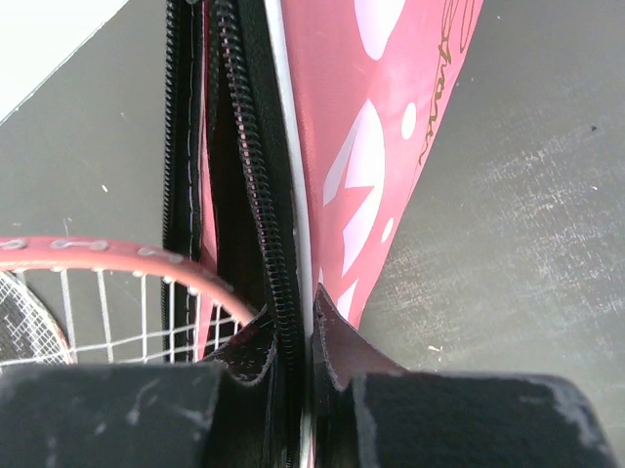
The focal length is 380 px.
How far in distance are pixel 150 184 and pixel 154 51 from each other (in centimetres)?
12.0

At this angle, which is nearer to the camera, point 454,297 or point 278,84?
point 278,84

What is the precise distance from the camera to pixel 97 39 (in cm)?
34.8

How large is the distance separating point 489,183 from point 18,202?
47.9 centimetres

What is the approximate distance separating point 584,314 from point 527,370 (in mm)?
62

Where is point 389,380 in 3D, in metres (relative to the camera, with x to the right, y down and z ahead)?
(0.007, 0.013, 0.035)

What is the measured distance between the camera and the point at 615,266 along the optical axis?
27.4 cm

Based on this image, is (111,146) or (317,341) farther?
(111,146)

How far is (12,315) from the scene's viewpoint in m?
0.464

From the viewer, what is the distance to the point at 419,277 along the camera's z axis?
1.035ft

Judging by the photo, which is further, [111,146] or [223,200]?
[111,146]

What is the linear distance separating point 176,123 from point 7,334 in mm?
530

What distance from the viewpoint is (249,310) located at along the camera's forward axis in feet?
0.426

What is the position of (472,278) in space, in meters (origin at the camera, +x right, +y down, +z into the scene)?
(0.127, 0.033, 0.304)

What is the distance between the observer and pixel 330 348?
8.5 cm

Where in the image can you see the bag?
[381, 97]

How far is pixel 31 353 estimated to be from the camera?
471 mm

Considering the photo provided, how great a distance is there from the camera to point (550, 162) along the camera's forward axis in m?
0.270
